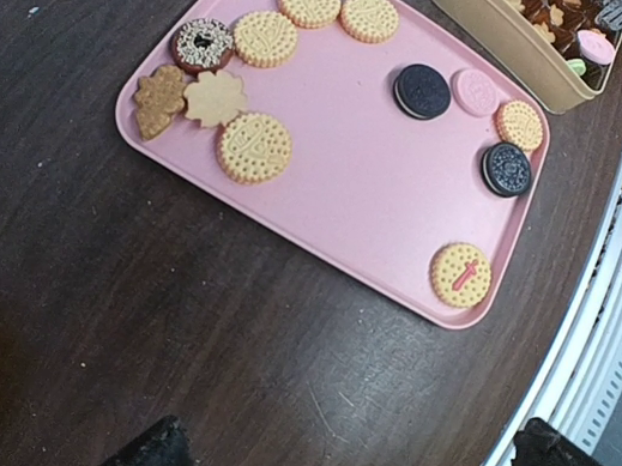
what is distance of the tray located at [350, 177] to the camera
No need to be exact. It's roughly 28cm from the lens.
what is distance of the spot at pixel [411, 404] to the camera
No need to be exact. It's roughly 27cm from the lens.
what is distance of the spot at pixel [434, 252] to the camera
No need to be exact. It's roughly 29cm from the lens.
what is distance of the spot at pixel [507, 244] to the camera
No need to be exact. It's roughly 29cm from the lens.
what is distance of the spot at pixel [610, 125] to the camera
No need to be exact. It's roughly 35cm from the lens.
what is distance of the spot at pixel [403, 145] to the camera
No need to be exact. It's roughly 29cm from the lens.
